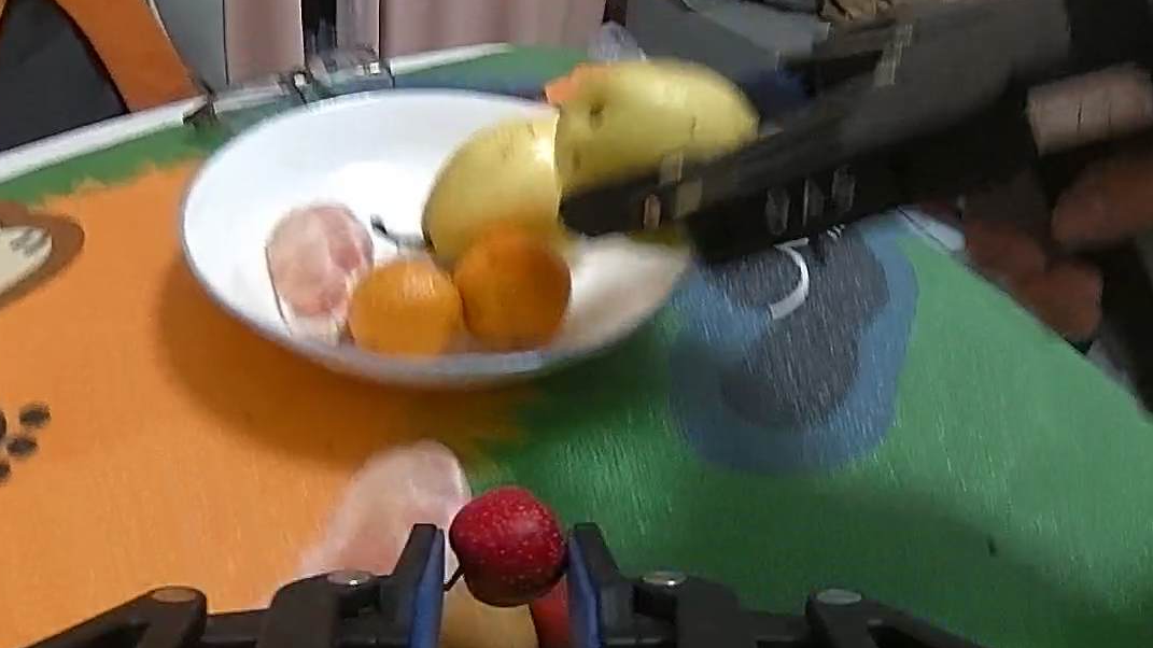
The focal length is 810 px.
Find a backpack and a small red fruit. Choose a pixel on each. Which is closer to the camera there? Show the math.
Backpack: at (41, 45), depth ≈ 55.3 cm
Small red fruit: at (507, 540), depth ≈ 14.6 cm
Compare the depths: 14.6 < 55.3
Closer to the camera: small red fruit
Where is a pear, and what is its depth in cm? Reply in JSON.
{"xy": [502, 177], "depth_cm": 28.9}
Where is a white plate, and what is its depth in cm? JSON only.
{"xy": [369, 152], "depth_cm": 35.9}
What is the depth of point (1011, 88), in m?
0.14
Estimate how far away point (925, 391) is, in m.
0.30
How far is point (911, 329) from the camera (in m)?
0.33
